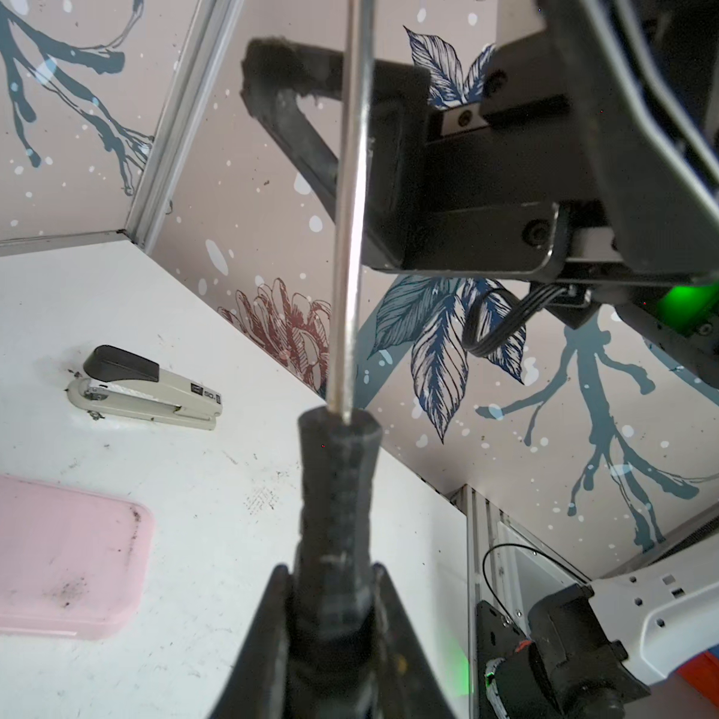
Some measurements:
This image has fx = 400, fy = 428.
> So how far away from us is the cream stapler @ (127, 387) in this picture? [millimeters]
Around 411 mm.
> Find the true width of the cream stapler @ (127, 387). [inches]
Around 2.4 in.
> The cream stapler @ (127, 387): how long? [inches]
Around 5.6 in.
